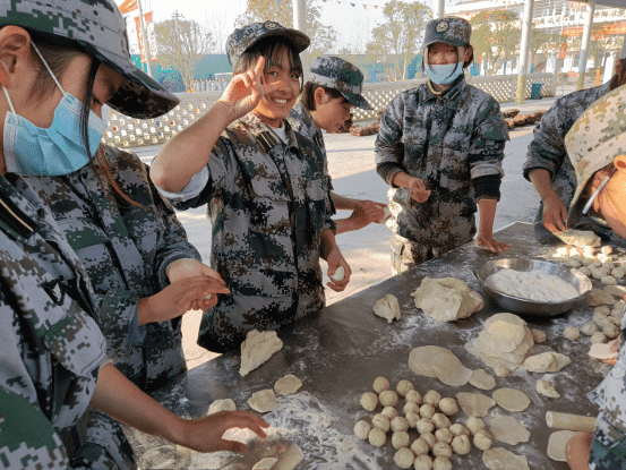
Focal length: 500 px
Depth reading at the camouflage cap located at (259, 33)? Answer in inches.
46.2 inches
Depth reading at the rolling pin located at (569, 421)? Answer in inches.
35.8 inches
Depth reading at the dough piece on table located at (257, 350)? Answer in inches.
43.0 inches
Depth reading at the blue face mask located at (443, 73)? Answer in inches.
73.1 inches
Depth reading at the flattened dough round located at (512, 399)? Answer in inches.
39.1 inches
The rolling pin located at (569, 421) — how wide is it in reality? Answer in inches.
1.1 inches
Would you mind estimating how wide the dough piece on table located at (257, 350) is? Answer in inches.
2.6 inches
